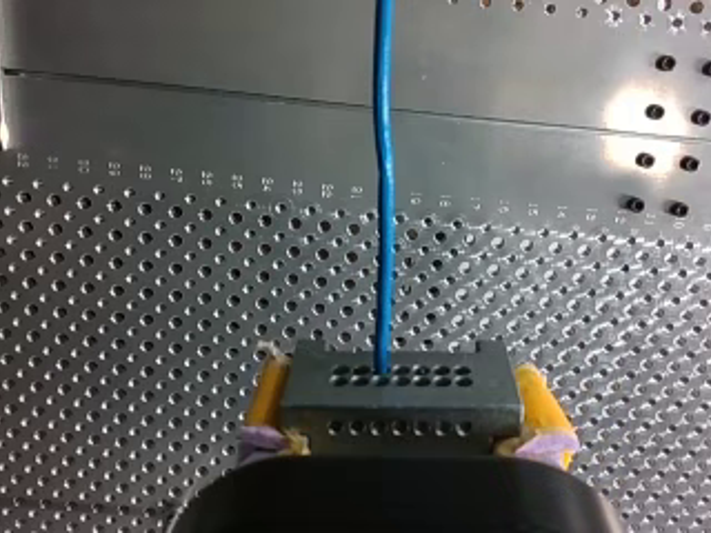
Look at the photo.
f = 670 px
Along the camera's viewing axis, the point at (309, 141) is 44.1 cm out.
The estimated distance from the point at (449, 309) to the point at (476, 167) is 10.1 cm.
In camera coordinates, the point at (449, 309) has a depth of 46.9 cm.
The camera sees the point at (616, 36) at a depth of 41.4 cm.
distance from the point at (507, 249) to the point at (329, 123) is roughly 14.7 cm
